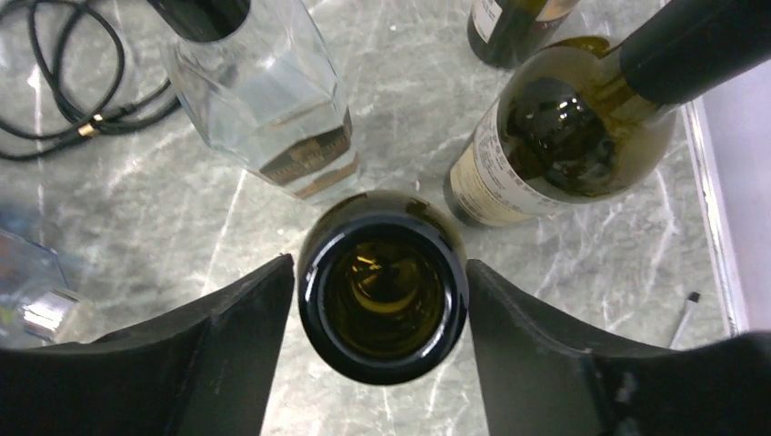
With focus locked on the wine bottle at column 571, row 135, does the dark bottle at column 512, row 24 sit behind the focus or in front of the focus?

behind the focus

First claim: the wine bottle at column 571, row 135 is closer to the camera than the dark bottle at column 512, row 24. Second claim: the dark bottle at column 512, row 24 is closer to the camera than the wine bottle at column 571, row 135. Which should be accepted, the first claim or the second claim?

the first claim

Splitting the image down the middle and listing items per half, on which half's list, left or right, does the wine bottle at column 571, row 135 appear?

right

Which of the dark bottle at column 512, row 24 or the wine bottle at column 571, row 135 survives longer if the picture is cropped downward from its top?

the wine bottle

